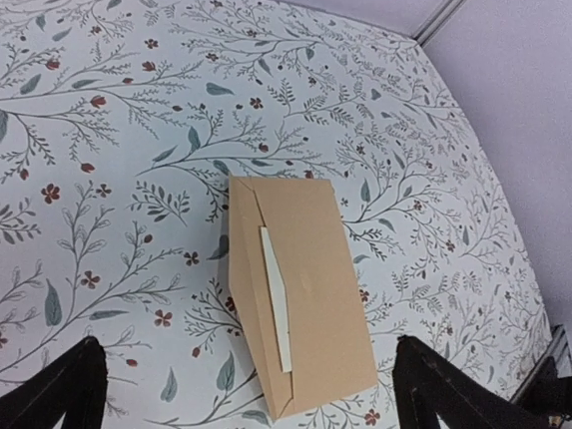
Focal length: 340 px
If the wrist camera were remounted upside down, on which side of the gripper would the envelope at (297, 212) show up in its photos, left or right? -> Left
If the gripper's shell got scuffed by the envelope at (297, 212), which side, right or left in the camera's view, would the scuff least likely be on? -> Left
